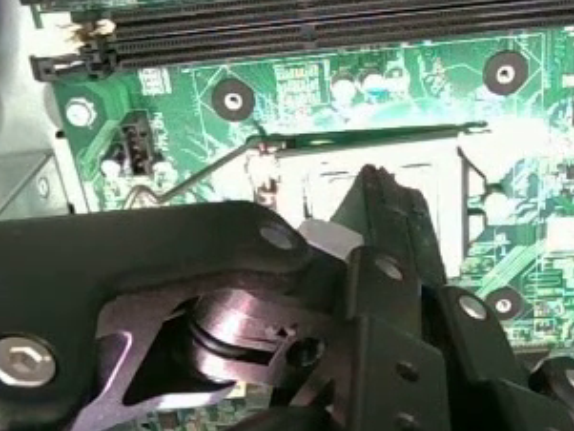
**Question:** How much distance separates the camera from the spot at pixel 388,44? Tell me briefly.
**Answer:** I'd estimate 204 mm.

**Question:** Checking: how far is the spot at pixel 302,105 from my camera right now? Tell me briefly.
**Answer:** 215 mm or so.

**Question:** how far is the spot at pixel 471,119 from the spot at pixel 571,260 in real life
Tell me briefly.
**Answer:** approx 58 mm

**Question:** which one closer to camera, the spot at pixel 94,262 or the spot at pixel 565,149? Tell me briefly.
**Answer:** The spot at pixel 94,262 is nearer the lens.

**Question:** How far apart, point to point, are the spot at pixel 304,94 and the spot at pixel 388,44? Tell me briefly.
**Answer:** I'd say 27 mm.

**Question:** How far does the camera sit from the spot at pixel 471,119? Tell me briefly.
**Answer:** Looks like 213 mm.

